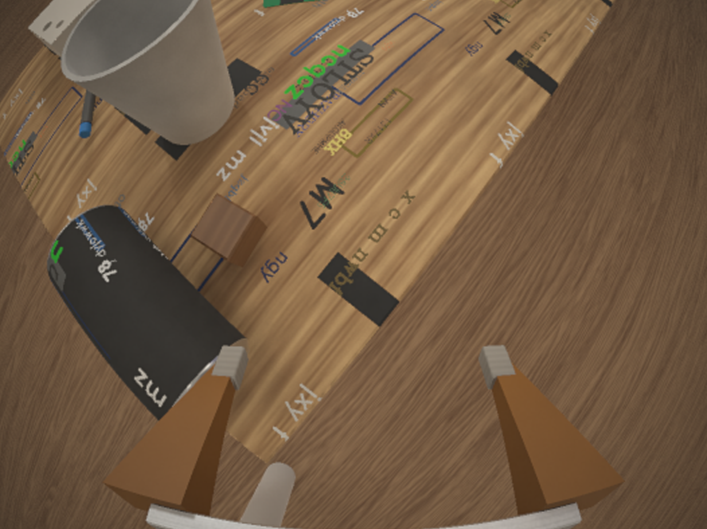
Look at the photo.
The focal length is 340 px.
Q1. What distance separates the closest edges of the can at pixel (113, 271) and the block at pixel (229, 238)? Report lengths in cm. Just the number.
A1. 1.8

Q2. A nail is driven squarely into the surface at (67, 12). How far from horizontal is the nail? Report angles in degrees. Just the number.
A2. 90

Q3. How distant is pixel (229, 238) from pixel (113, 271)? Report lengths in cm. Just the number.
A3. 6.4

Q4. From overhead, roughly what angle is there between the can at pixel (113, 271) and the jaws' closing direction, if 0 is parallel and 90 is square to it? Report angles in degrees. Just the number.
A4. 41

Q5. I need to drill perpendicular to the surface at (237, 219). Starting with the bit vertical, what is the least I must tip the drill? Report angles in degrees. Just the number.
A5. 0

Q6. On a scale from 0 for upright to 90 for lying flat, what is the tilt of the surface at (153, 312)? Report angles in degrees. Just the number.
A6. 56

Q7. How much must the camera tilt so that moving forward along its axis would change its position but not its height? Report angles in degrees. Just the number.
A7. 83

